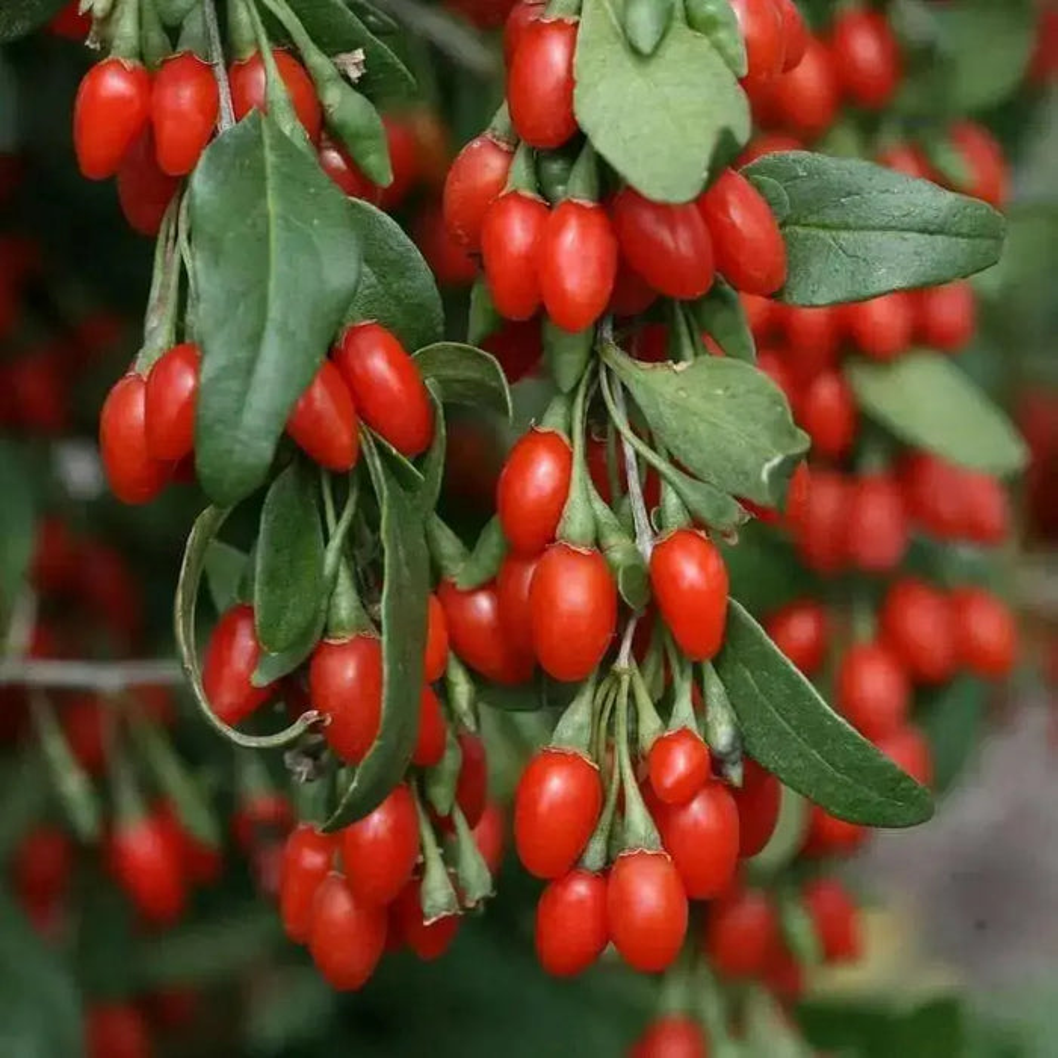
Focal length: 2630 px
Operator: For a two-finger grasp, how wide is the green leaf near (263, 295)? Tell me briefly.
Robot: Probably around 0.016 meters.
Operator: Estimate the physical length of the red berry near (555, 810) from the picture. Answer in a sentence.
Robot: It's about 0.016 meters long.
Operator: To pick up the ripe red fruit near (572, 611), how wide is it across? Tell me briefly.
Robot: 0.010 meters, roughly.
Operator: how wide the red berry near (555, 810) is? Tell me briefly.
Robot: 0.010 meters or so.
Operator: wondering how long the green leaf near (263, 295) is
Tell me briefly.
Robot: About 0.041 meters, I think.
